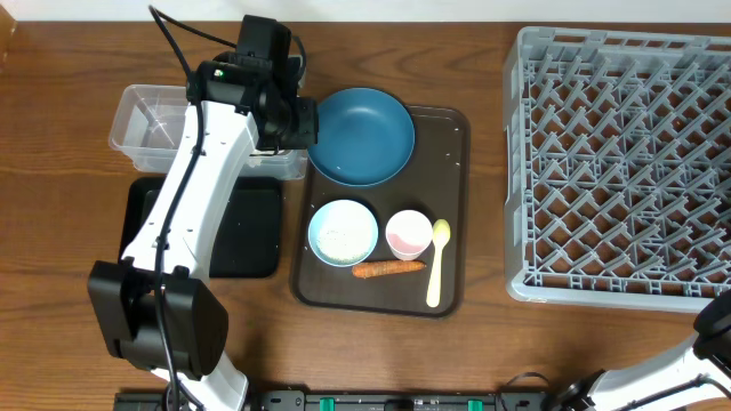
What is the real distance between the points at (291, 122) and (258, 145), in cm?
6.9
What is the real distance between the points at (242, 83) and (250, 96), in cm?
1.9
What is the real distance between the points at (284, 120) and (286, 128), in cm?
1.7
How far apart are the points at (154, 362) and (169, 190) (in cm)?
15.8
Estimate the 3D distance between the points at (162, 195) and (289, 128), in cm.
24.1
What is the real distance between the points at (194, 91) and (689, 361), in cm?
57.1
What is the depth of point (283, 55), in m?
0.62
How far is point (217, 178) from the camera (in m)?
0.48
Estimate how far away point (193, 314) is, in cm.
42.5
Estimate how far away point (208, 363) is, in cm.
48.2
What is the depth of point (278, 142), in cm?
70.4
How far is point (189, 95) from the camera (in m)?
0.52
